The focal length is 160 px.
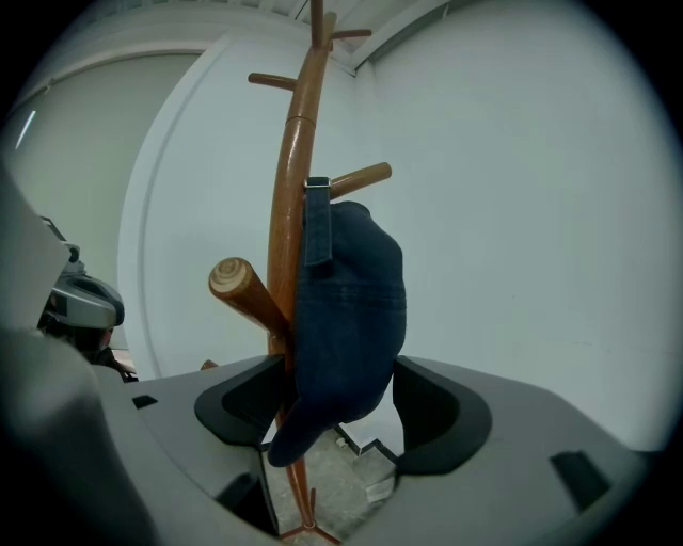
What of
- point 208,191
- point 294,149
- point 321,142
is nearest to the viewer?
point 294,149

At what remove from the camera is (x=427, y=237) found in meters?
0.50

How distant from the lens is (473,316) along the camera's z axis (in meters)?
0.39

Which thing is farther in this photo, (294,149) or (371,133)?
(371,133)

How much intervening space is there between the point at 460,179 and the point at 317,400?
0.64 m

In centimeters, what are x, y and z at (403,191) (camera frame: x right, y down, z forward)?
(24.0, -31.7, 56.2)

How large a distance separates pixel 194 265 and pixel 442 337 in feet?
2.82

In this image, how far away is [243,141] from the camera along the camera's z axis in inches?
18.06

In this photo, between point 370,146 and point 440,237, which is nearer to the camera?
point 440,237

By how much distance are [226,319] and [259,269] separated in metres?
0.23

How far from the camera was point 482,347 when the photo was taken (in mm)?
361

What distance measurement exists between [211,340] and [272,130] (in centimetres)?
86.3

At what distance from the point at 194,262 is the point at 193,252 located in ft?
0.12

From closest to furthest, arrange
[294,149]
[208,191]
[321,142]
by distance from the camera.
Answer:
[294,149], [208,191], [321,142]

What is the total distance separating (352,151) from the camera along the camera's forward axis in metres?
0.72

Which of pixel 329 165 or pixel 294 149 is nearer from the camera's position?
pixel 294 149

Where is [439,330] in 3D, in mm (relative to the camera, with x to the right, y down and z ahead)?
(318, 186, 465)

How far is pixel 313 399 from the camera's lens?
0.276 ft

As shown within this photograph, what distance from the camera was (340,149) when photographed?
68.3 centimetres

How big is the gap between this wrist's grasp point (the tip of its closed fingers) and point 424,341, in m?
0.52

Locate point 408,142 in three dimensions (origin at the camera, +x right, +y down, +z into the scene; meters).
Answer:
(0.275, -0.545, 0.533)

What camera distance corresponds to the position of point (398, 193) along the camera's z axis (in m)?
0.58

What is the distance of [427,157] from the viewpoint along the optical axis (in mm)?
485

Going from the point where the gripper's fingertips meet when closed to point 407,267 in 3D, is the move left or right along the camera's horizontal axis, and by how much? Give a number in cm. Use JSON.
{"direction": "right", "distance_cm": 23.9}

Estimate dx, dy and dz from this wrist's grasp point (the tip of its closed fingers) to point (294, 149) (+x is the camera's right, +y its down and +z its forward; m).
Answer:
(-0.038, -0.168, 0.019)

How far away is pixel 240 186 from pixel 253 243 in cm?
22.0

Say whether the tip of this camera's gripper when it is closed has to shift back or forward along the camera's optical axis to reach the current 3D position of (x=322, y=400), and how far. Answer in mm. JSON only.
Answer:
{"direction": "back", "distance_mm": 22}
